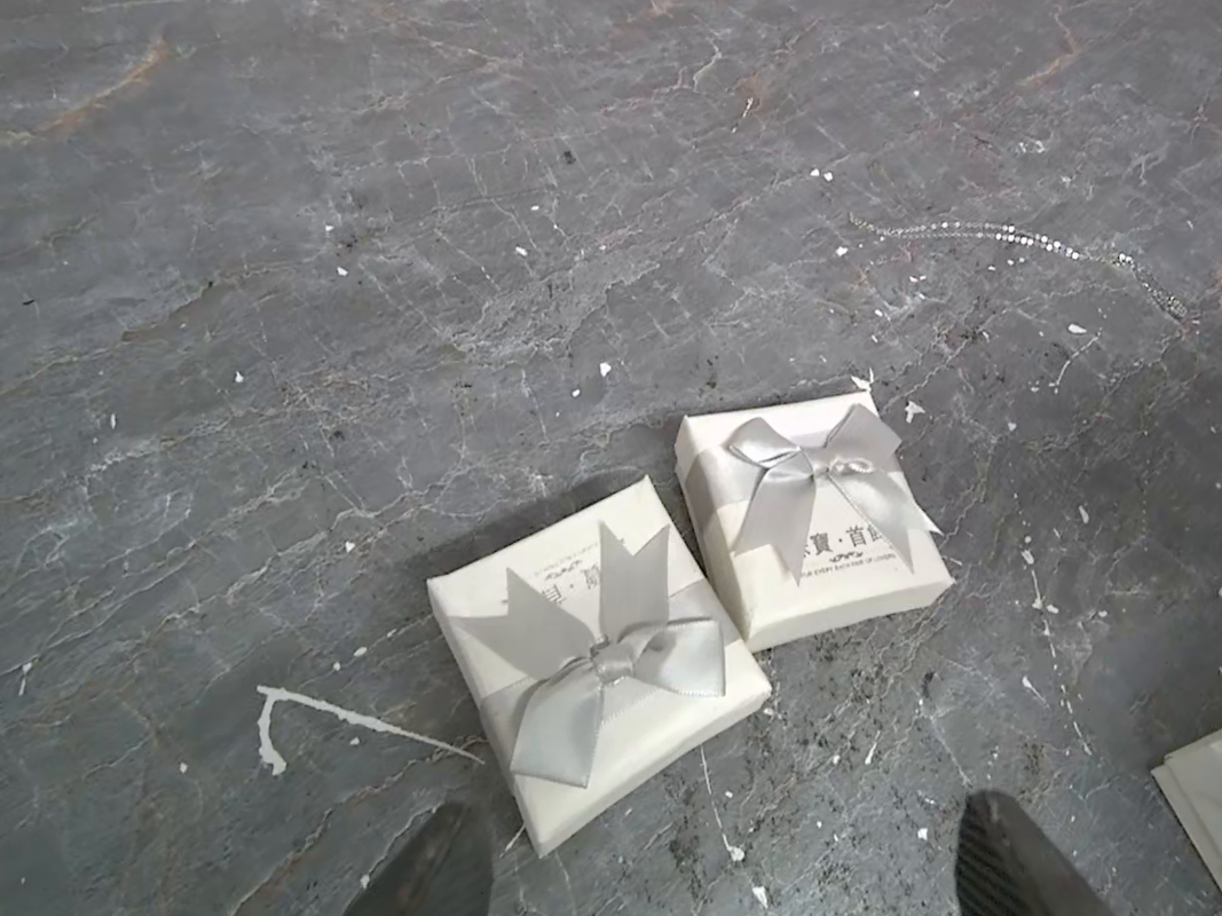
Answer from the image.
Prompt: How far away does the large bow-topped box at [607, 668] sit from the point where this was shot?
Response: 21.0 centimeters

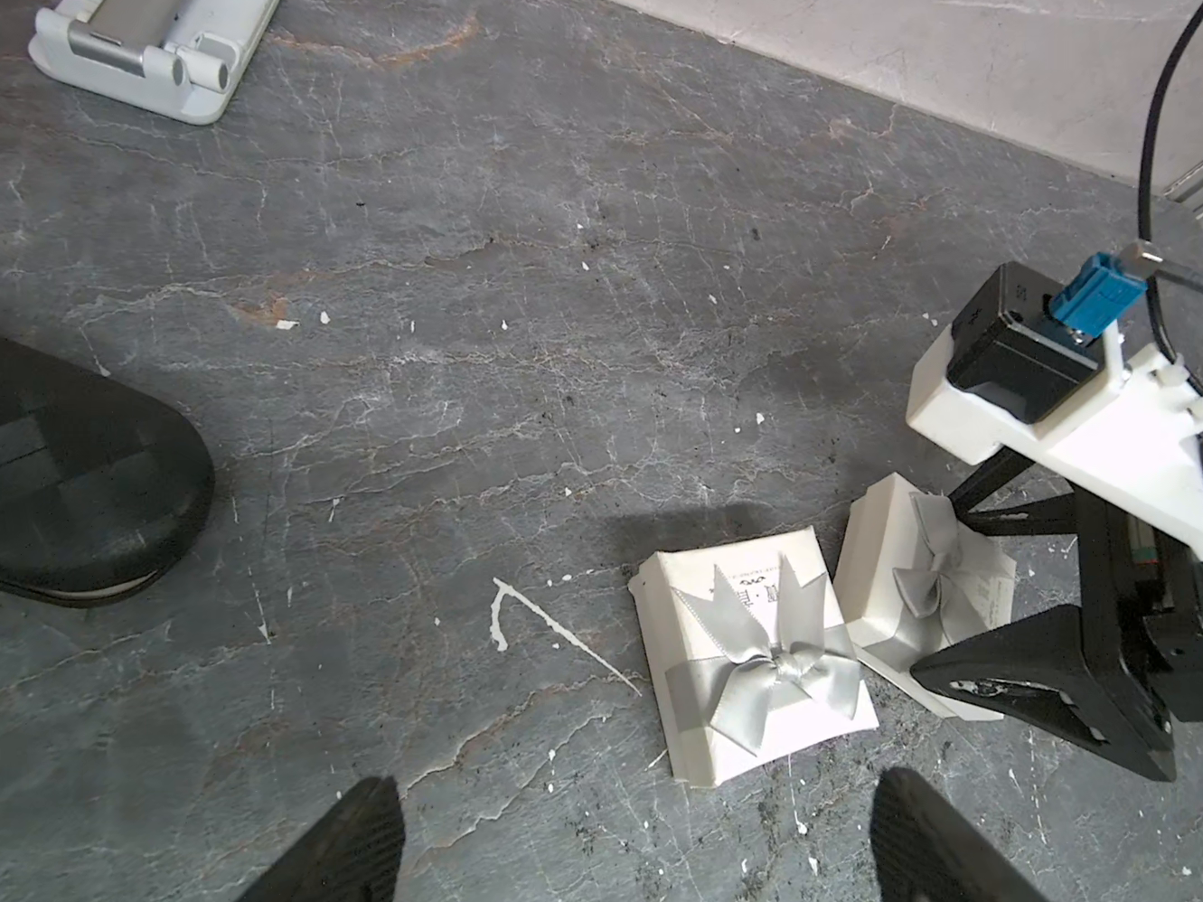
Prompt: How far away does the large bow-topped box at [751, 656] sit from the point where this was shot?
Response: 21.3 centimeters

